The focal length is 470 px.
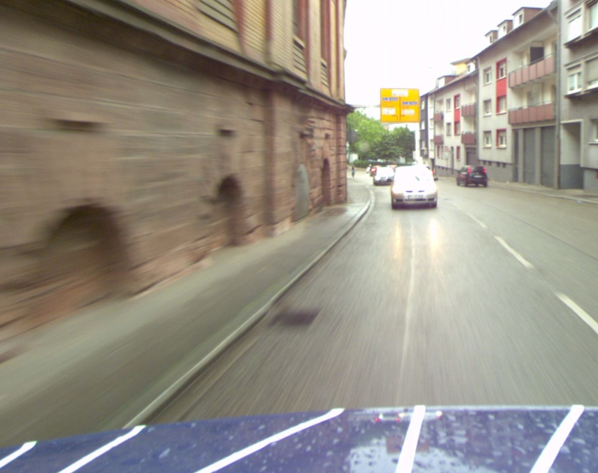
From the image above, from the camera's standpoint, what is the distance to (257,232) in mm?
9597

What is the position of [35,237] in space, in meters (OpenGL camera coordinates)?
(-2.00, 0.04, -4.48)

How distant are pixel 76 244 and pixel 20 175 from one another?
4.32ft

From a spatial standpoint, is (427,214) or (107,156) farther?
(427,214)

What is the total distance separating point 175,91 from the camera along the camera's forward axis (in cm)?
636

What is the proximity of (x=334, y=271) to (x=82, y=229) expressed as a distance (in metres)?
3.67

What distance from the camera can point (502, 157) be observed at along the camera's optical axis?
3449 cm

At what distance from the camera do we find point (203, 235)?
733 centimetres

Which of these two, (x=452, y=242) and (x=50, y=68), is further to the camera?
(x=452, y=242)

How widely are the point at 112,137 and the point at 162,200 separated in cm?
116

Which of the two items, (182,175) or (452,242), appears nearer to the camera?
(182,175)

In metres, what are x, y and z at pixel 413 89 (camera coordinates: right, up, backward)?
(9.85, 12.53, -37.98)

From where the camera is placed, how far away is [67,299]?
5450mm

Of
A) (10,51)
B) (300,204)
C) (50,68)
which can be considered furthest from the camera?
(300,204)

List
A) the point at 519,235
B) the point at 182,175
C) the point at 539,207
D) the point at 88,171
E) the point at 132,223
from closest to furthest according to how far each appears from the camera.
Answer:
the point at 88,171 → the point at 132,223 → the point at 182,175 → the point at 519,235 → the point at 539,207

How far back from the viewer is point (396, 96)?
38.2 metres

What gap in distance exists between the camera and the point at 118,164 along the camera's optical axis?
5.47m

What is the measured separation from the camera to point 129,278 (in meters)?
5.76

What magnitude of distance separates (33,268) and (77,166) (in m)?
0.96

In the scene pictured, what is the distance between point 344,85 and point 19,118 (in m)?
14.7

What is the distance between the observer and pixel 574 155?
77.0 feet

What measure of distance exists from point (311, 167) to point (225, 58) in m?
6.21

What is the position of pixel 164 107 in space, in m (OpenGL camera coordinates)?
(-1.56, 1.62, -6.23)
